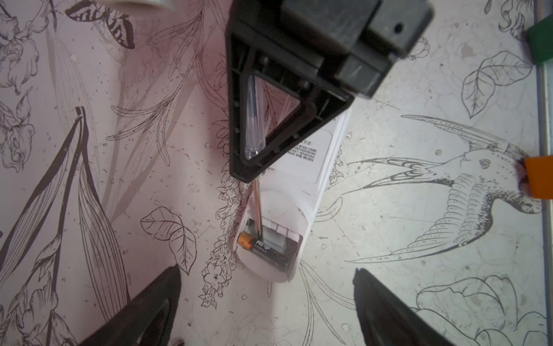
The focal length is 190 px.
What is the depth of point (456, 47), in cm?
17.4
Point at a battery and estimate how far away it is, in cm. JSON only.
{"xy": [252, 244], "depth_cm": 16.3}
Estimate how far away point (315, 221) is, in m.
0.173
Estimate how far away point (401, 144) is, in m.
0.172
